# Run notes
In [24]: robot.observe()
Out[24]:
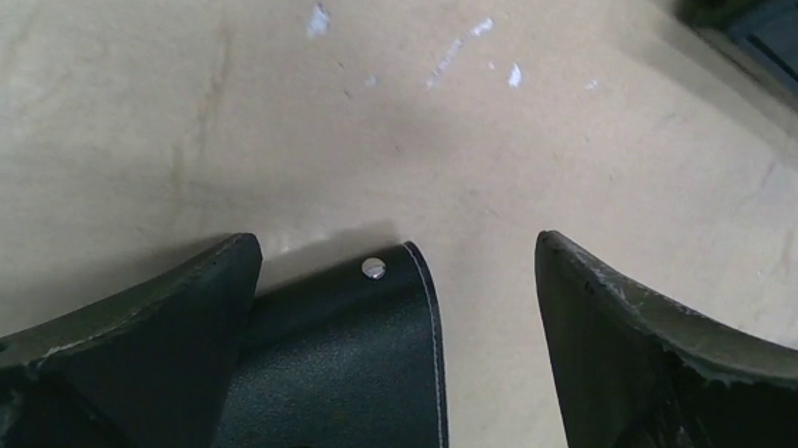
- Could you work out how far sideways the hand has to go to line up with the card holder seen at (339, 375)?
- 15 millimetres to the left
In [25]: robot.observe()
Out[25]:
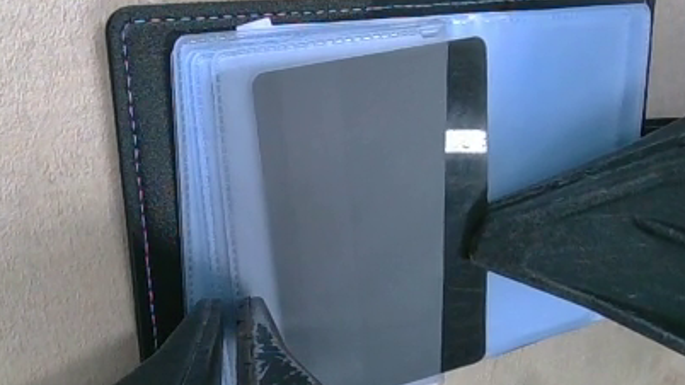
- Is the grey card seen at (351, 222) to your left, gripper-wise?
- nope
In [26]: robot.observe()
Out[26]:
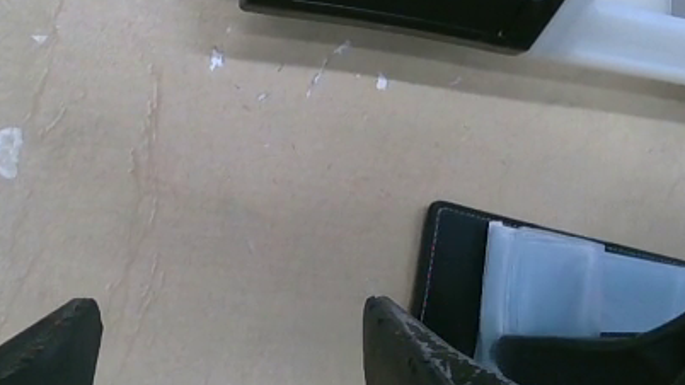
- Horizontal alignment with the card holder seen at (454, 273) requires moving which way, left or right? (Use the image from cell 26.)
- right
